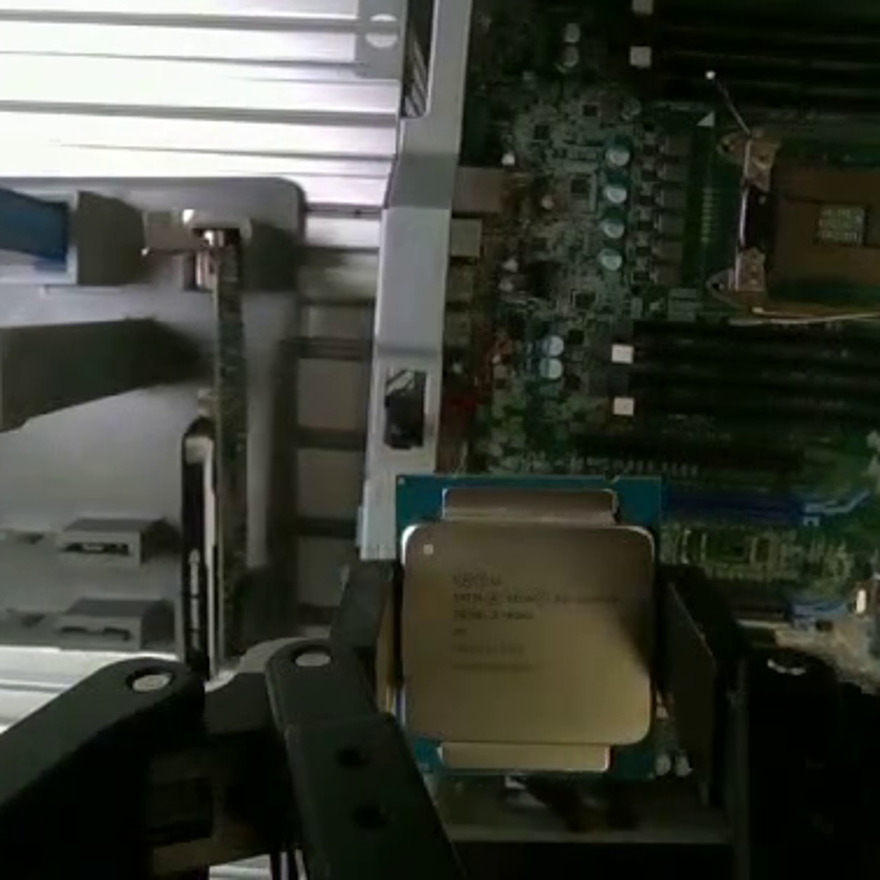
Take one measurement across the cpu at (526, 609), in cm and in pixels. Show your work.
Physical size ≈ 4.6 cm
Endpoints: (523, 774), (529, 481)
Size in pixels = √((529 − 523)² + (774 − 481)²) = 293 px
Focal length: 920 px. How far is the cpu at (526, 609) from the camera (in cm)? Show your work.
Distance = focal length × physical size ÷ size in pixels = 920 × 4.6 ÷ 293 = 14.4 cm
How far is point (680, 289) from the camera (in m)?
0.373
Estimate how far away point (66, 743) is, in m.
0.087
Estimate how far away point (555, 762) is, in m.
0.144
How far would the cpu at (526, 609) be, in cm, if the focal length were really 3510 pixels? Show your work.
Distance = focal length × physical size ÷ size in pixels = 3510 × 4.6 ÷ 293 = 55.1 cm
